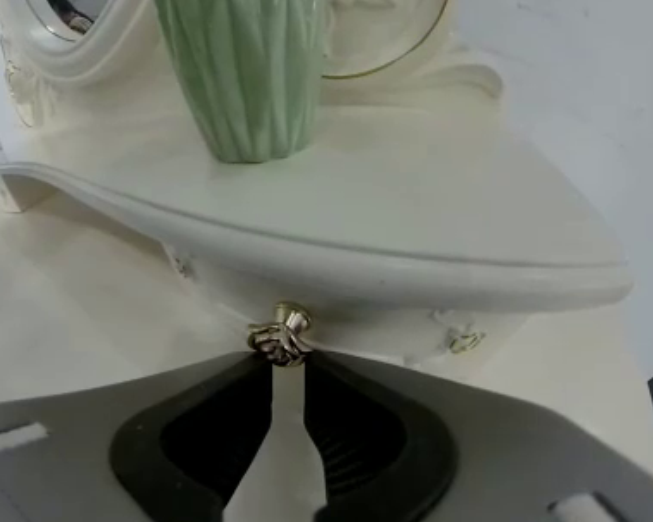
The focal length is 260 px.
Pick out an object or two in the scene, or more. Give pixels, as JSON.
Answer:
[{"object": "curved shelf", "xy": [428, 236]}, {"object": "small brass drawer knob", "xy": [283, 336]}]

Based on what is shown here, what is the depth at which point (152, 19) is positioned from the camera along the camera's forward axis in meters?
0.13

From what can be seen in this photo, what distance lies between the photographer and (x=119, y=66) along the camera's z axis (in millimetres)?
163

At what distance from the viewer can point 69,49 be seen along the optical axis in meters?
0.14

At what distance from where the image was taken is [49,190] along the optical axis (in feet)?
0.87

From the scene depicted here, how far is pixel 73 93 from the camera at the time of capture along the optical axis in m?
0.20
